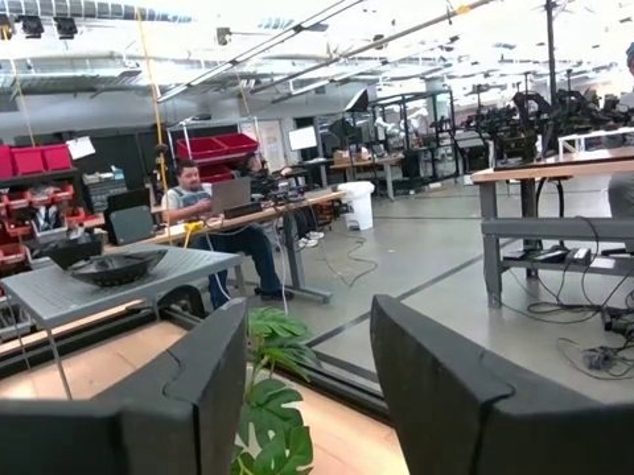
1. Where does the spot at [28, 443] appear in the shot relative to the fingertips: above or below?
In the shot, the spot at [28, 443] is below the fingertips.
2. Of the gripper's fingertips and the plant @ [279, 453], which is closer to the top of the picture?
The gripper's fingertips are closer to the top edge than the plant @ [279, 453].
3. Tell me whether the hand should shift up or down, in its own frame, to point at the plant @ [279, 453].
Move the gripper down.
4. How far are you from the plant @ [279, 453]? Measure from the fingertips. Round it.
22 centimetres away.
